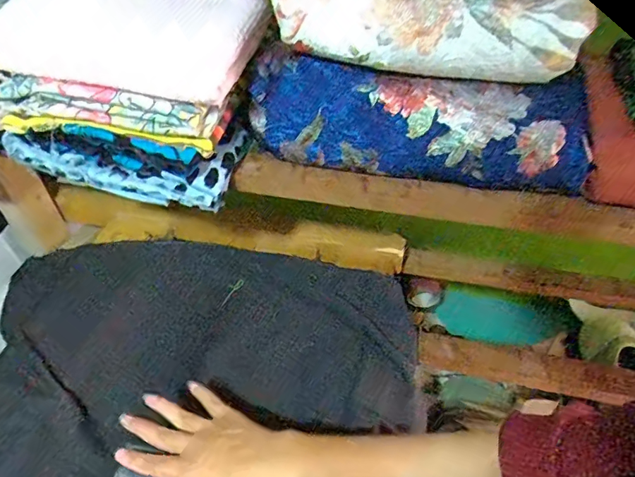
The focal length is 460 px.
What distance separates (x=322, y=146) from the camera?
406 mm

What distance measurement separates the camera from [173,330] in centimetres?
56.9

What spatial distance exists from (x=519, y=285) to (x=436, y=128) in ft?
1.224

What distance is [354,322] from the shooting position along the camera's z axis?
1.831 ft

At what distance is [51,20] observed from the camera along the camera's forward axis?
37.5 centimetres

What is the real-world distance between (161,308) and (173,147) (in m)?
0.269

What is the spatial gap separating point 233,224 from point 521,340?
0.582 m

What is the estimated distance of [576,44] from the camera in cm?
32.7

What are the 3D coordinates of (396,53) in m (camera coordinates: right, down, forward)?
(0.061, -0.143, 0.356)

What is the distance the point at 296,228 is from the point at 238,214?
86 millimetres

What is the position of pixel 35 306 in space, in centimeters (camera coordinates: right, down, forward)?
(-34.7, 8.4, 56.6)

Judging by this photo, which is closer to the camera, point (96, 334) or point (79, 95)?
point (79, 95)

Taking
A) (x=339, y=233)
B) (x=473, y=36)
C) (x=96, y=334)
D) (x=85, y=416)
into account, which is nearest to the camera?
(x=473, y=36)

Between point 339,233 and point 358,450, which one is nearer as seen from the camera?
point 358,450

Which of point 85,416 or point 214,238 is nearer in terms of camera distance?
point 85,416

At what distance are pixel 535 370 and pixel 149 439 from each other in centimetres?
42.7

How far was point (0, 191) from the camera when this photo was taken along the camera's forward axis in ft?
2.088

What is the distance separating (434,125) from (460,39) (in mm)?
66

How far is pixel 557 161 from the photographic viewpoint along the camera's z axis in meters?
0.368

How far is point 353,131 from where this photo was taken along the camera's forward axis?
39.1 cm

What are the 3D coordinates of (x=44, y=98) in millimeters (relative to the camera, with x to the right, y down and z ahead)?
(-226, -116, 381)

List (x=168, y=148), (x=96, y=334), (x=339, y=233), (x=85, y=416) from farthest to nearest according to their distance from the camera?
(x=339, y=233) > (x=96, y=334) > (x=85, y=416) > (x=168, y=148)

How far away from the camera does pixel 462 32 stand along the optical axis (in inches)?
13.27
